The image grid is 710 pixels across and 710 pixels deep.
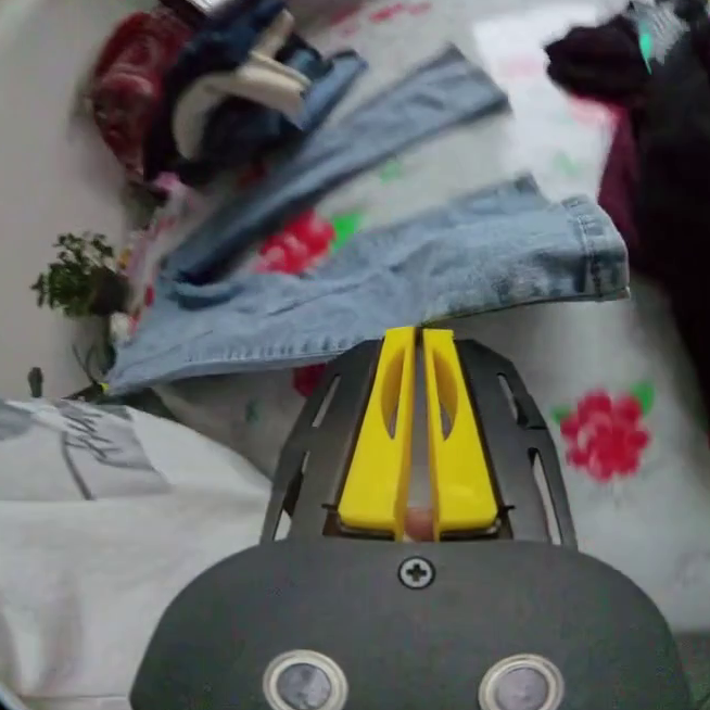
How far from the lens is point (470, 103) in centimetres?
32.4

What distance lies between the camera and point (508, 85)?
0.294 metres

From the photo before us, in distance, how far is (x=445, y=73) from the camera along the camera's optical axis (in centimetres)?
37.1

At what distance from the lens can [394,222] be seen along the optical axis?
13.47 inches

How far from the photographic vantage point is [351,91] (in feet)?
1.667

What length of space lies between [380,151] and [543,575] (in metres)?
0.494

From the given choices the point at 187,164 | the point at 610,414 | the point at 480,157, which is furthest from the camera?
the point at 187,164

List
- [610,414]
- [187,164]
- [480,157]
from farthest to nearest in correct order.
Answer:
1. [187,164]
2. [480,157]
3. [610,414]

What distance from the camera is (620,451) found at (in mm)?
174

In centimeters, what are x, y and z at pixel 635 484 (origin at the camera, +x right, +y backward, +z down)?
(21.5, -16.1, 10.8)

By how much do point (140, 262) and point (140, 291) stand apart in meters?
0.230

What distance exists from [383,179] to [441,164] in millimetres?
84

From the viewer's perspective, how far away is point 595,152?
0.215 meters

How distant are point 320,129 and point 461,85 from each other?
0.960 ft

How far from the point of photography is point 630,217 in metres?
0.173

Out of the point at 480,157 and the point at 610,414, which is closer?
the point at 610,414

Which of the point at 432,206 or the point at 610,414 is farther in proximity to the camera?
the point at 432,206

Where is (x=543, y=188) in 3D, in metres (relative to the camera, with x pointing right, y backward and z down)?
(0.191, -0.246, -0.174)

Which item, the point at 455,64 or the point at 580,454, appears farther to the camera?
the point at 455,64

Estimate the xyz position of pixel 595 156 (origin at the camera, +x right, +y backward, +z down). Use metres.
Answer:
(0.250, -0.215, -0.214)

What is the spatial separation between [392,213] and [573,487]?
35.0cm

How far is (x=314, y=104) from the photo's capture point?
1.616 ft
